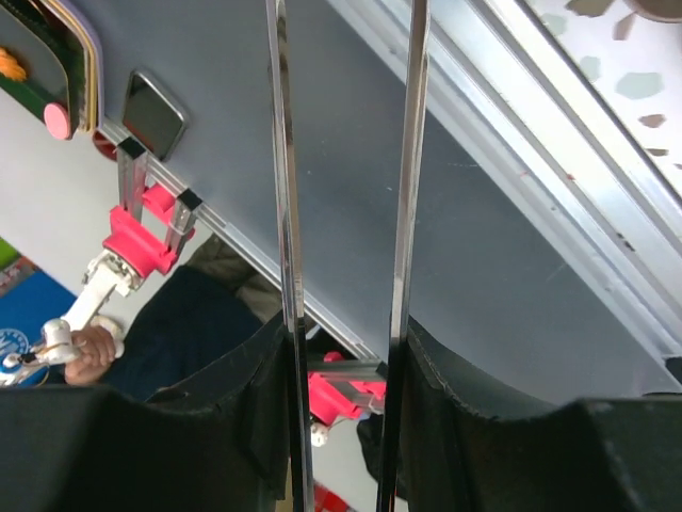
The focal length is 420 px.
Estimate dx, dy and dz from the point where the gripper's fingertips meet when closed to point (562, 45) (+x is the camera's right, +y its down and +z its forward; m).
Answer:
(0.116, -0.134, 0.073)

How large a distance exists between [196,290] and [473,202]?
88.0 cm

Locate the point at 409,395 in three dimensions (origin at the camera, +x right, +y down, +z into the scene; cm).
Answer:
(1.5, 3.2, 10.2)

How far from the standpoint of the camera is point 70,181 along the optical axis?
1.811m

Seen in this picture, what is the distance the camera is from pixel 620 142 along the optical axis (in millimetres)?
242

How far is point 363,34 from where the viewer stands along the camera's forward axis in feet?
0.913

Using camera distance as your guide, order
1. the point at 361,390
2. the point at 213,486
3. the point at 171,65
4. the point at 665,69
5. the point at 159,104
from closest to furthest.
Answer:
the point at 213,486 → the point at 665,69 → the point at 171,65 → the point at 159,104 → the point at 361,390

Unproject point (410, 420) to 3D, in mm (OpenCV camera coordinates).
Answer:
(15, 38, 101)

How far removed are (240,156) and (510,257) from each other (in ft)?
1.019

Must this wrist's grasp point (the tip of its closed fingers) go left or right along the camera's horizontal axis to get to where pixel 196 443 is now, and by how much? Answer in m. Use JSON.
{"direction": "left", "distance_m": 0.017}

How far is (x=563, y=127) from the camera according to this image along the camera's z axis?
0.832 ft

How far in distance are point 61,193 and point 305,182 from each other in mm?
1823

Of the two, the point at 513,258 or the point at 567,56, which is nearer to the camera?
the point at 567,56

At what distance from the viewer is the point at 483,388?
2.95 inches

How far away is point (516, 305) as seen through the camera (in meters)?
0.401

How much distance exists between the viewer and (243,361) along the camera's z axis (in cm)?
9.2

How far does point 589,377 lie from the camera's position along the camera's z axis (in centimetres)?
42.1

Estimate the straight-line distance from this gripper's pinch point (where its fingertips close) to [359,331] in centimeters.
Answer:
52.7

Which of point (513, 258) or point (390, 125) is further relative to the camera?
point (513, 258)

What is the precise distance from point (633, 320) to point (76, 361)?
2.972 ft

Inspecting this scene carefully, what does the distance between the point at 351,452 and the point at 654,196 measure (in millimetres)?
2284

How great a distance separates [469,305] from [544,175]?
0.627ft

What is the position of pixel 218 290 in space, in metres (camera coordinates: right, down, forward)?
(-0.332, 0.071, 1.066)

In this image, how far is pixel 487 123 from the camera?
278mm

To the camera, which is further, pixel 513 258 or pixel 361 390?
pixel 361 390

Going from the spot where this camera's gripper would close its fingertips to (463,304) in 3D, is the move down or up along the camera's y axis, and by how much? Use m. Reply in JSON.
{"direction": "down", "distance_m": 0.027}

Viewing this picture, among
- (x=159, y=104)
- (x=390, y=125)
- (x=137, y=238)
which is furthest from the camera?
(x=137, y=238)
